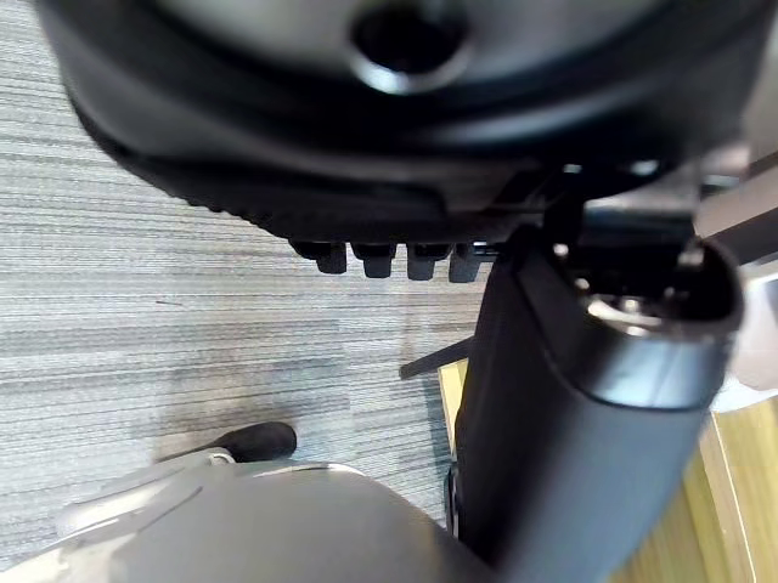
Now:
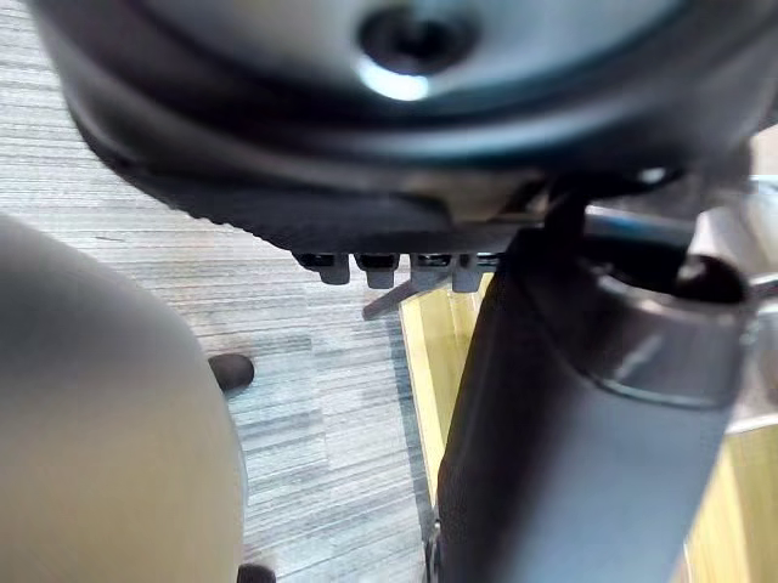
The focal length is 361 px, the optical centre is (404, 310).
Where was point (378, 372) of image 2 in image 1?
[415, 433]
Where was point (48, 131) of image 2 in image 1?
[119, 205]
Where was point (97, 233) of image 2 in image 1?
[157, 298]
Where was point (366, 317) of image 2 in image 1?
[403, 376]
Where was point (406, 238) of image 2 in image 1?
on the gripper
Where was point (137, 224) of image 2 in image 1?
[194, 288]
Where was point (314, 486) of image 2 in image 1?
hidden
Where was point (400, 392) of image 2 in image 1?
[437, 455]
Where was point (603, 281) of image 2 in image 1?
moved
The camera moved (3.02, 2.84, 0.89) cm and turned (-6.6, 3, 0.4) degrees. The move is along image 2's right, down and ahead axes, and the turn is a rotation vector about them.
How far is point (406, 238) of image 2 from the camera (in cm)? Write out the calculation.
In image 1: it moves with the camera, so can't triangulate
Depth ≈ 6.7 cm
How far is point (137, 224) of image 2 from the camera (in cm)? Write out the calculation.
In image 1: (194, 288)
Lens distortion: small
Corrected for the turn = (194, 288) rotated by (6.6, -3, -0.4) degrees = (164, 246)
Shift in x = 164 - 137 = 27 px
Pixels from centre = 164 - 404 = -240 px
Depth = (focal length * move right - pixels from centre * move ahead) / shift = (361 * 3.02 - (-240) * 0.89) / 27 = (1090.22 - (-213.6)) / 27 = 1303.82 / 27 = 48.3 cm
